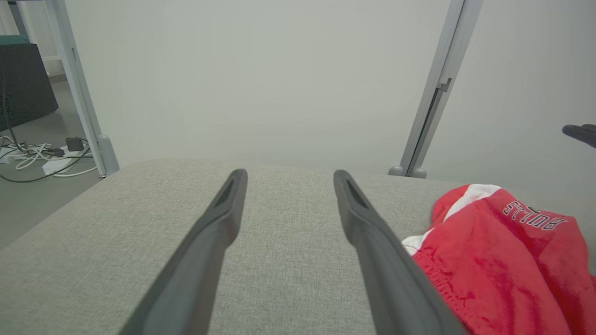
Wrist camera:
At what distance from the camera does the spot at (411, 226) appear? Tell me briefly.
The depth is 27.3 centimetres.
distance camera the spot at (69, 294)
Tell me briefly.
Approximately 18.2 centimetres.
what depth is the spot at (134, 119) at
Tell me briefly.
Maybe 70.3 centimetres.
camera to the spot at (418, 158) distance pls
Tell me briefly.
Around 67.5 centimetres.
what depth is the spot at (137, 297) at
Tell me briefly.
Roughly 18.5 centimetres.
Give the depth of the spot at (77, 146) relative to the camera. Tell me briefly.
About 105.6 centimetres from the camera.
how far is it the spot at (418, 158) to the spot at (69, 294)
Tell me briefly.
Somewhere around 75.1 centimetres.
If you measured straight from the spot at (77, 146) to the spot at (137, 297) with a ruler, what would you get? Tell me briefly.
I get 129.1 centimetres.
